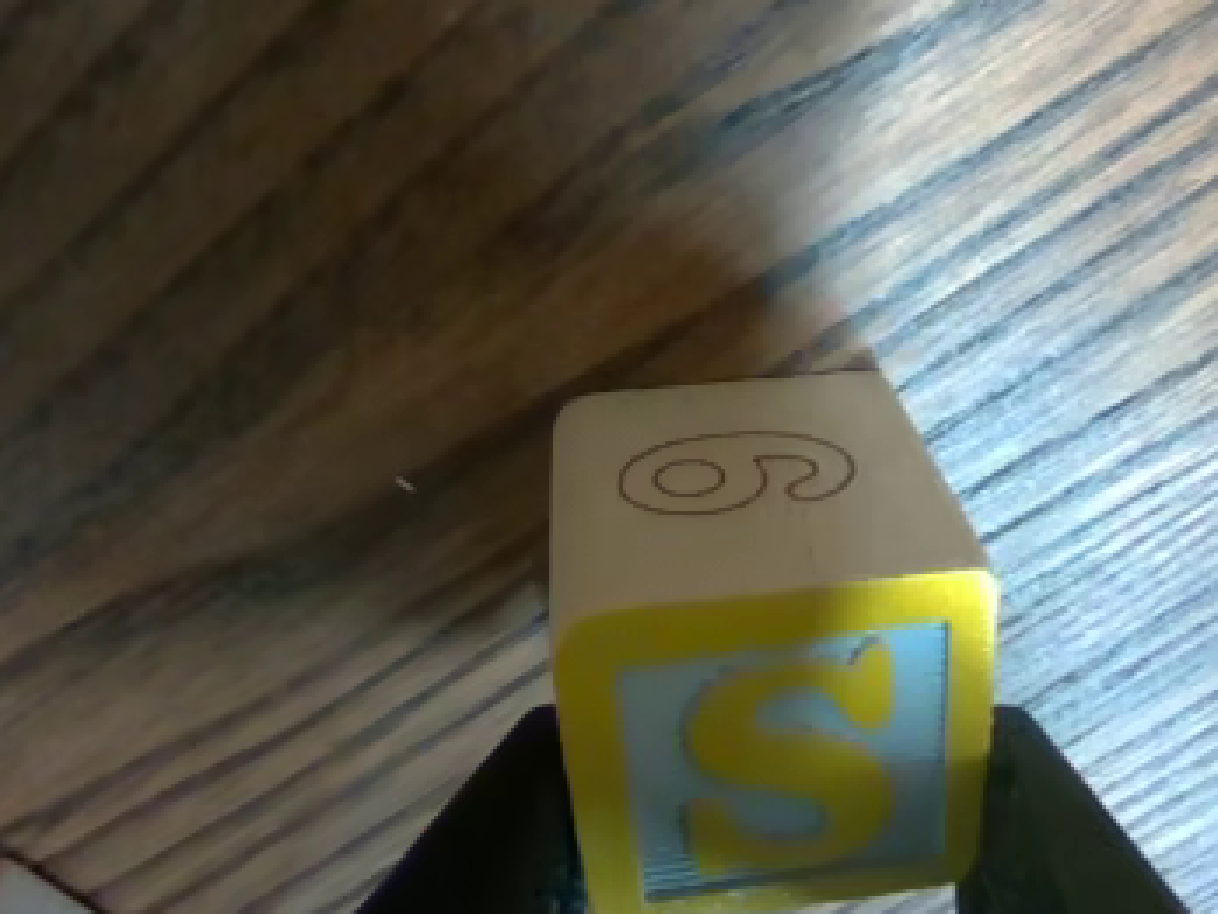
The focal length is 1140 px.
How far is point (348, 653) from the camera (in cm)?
10.5
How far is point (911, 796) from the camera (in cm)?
8.1
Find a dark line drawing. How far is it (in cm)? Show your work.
Location: (698, 474)
Opposite edges: (620, 485), (849, 456)
Span in pixels = √((849 - 620)² + (485 - 456)²) = 231 px
Physical span ≈ 1.8 cm
Distance from the camera = focal length · physical span / span in pixels = 1140 · 1.8 / 231 = 8.9 cm
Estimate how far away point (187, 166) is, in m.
0.09
